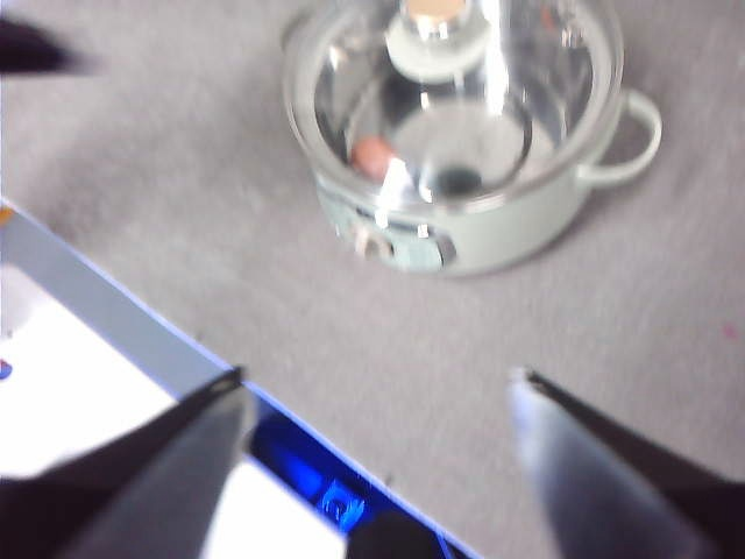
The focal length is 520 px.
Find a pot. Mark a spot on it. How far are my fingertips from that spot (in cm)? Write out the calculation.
Where the fingertips would meet: at (381, 379), depth ≈ 13.4 cm
Pot: at (489, 239), depth ≈ 38.0 cm
Forward = object depth - fingertip depth = 38.0 - 13.4 = 24.6 cm
Right of the fingertips ≈ 7.8 cm
Down from the fingertips ≈ -5.4 cm
Distance = √(forward² + right² + down²) = √(24.6² + 7.8² + (-5.4)²) = 26.4 cm
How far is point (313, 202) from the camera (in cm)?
52.0
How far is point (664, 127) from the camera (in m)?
0.48
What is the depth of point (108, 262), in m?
0.54
